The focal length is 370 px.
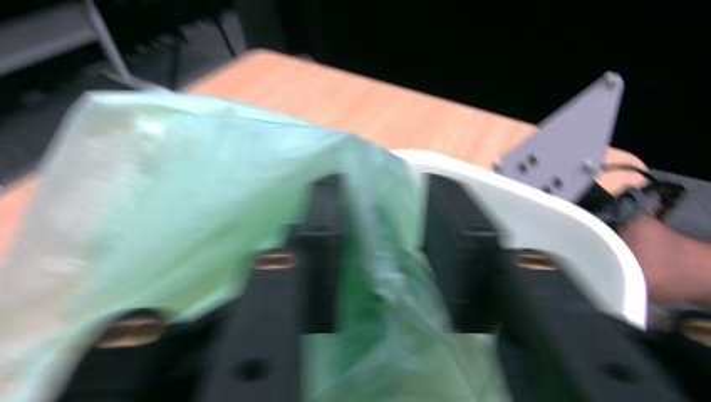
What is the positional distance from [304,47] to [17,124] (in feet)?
4.460

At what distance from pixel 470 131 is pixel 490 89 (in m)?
0.665

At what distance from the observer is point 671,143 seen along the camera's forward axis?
873 millimetres

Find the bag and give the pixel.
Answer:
(208,243)

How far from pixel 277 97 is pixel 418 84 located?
0.760 metres

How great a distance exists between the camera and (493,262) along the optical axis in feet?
0.260

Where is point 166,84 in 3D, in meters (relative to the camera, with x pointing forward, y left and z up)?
(1.830, 0.956, 0.592)

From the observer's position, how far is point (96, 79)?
1.892 metres

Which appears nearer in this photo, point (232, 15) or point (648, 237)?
point (648, 237)

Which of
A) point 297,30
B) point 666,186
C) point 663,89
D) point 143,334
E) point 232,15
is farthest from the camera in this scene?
point 232,15

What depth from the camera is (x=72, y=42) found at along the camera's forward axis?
64.86 inches

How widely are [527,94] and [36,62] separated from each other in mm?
2136

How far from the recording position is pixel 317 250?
0.259 ft

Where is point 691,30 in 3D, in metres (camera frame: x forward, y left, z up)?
(0.728, -0.674, 0.343)

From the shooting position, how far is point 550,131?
0.212m

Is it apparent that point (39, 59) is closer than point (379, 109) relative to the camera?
No

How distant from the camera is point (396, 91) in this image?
53.0cm

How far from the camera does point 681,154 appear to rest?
87.9 centimetres
